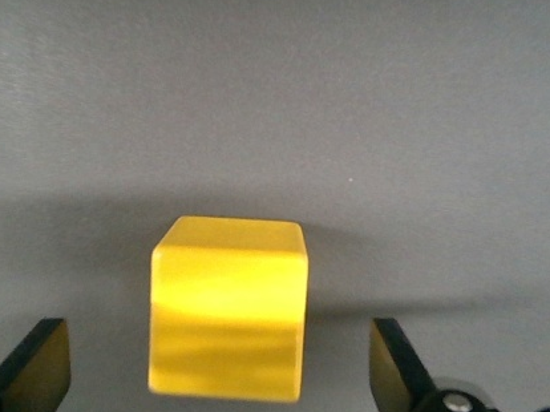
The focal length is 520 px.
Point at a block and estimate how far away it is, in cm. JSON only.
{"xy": [227, 306], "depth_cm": 15.6}
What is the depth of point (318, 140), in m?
0.207
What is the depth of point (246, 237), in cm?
17.6
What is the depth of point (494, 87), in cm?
20.3
